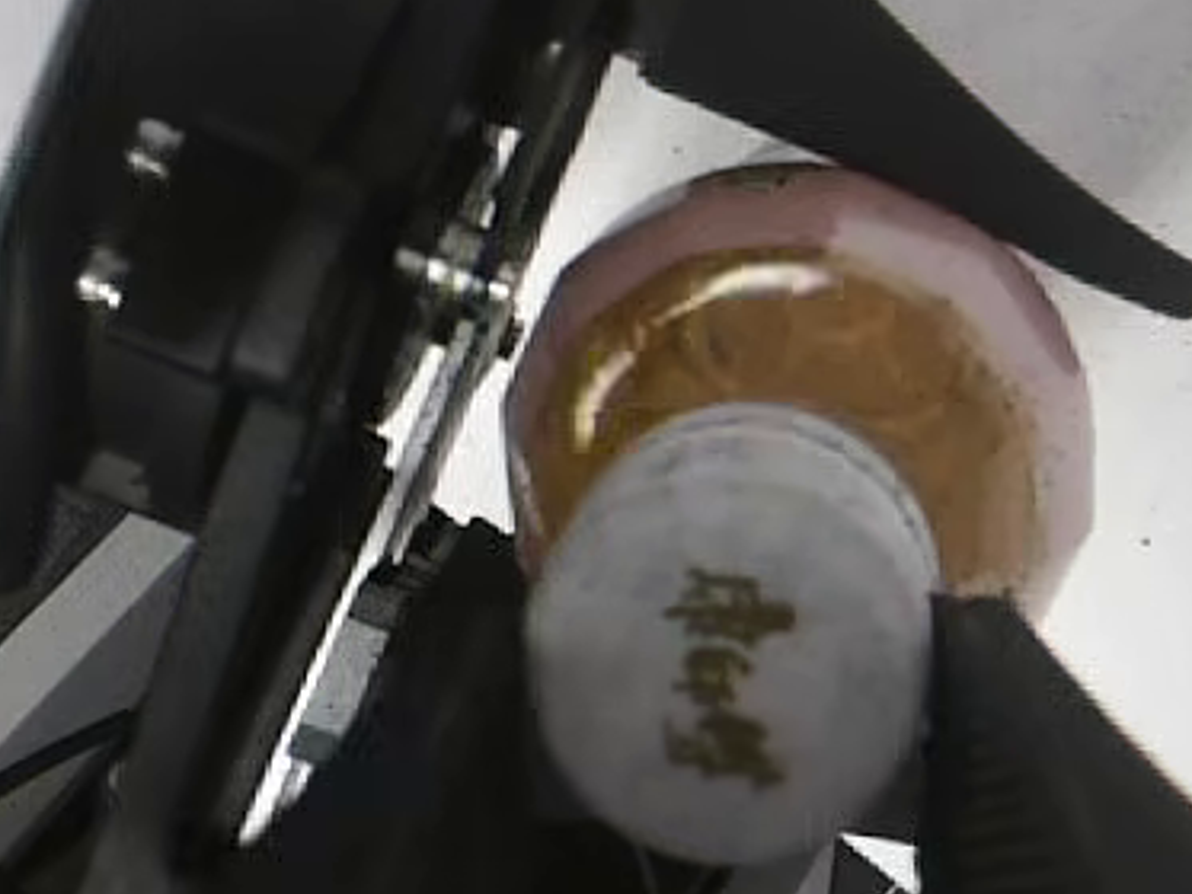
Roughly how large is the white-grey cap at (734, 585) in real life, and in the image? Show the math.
Physical size: about 3.3 cm
Endpoints: (703, 861), (755, 408)
Size in the image = sqrt((755 - 703)^2 + (861 - 408)^2) = 456 px
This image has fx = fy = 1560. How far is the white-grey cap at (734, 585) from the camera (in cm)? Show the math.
Distance = focal length * physical size / size in the image = 1560 * 3.3 / 456 = 11.3 cm
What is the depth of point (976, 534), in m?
0.150
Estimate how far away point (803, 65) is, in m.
0.160
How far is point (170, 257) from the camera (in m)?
0.136
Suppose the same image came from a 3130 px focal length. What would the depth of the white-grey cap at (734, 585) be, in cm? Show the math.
Distance = focal length * physical size / size in the image = 3130 * 3.3 / 456 = 22.7 cm
